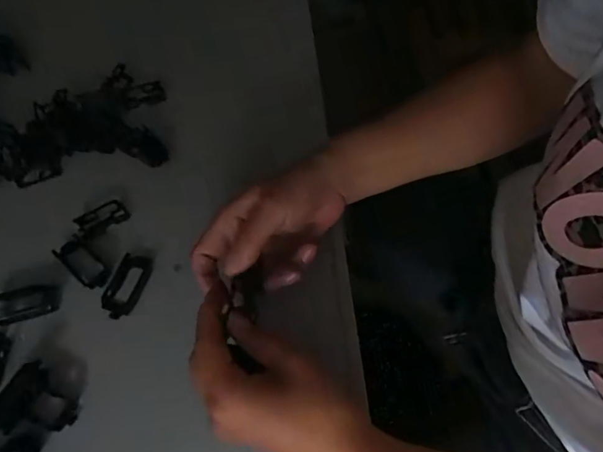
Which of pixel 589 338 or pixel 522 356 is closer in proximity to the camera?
pixel 589 338

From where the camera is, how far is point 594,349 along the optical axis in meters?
0.238

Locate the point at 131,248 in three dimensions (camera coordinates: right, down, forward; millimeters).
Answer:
(-138, 18, 418)

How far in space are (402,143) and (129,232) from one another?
0.776 ft

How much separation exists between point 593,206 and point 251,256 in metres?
0.208

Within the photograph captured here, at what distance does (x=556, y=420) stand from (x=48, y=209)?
452 millimetres

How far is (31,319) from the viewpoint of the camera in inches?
15.39

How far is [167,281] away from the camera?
1.326ft

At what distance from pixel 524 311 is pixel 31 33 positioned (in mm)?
593

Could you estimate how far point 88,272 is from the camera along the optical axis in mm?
406

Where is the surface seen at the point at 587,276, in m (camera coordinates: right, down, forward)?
(0.155, 0.027, 0.252)

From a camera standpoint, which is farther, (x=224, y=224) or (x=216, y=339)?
(x=224, y=224)

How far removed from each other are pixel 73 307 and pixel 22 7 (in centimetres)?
43.1

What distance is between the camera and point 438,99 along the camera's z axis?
0.357 m

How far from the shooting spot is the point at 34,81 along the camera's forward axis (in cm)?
51.8

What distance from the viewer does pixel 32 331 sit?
388 millimetres

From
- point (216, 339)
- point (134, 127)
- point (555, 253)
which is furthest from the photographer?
point (134, 127)

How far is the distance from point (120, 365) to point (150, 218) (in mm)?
121

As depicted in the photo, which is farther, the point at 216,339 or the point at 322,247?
the point at 322,247

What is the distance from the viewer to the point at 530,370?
37.6 centimetres

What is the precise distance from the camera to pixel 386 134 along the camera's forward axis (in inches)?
14.00

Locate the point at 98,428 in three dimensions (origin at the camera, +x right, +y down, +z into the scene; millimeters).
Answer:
(-136, 137, 349)

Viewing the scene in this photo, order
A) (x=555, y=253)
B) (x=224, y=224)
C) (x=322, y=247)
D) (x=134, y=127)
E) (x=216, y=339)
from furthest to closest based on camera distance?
1. (x=134, y=127)
2. (x=322, y=247)
3. (x=224, y=224)
4. (x=216, y=339)
5. (x=555, y=253)
